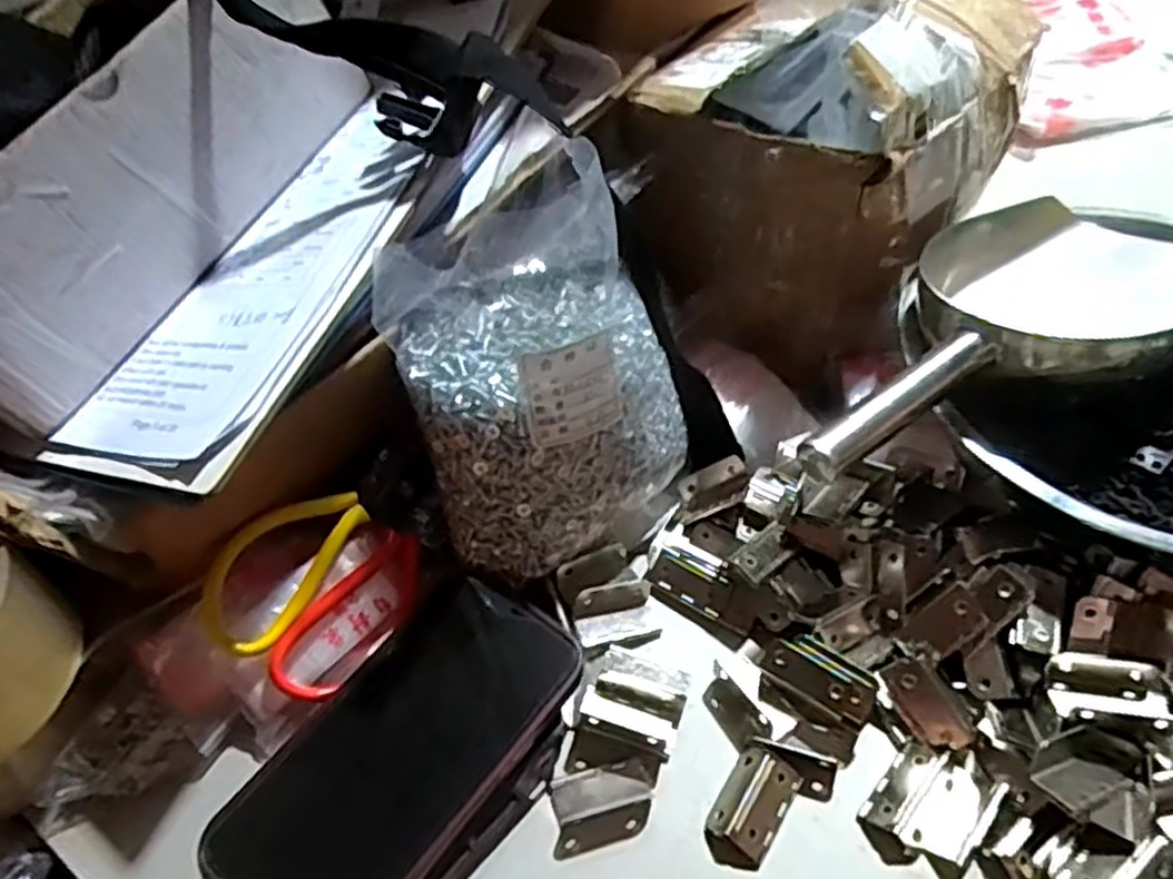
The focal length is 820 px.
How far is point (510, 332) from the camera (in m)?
0.349
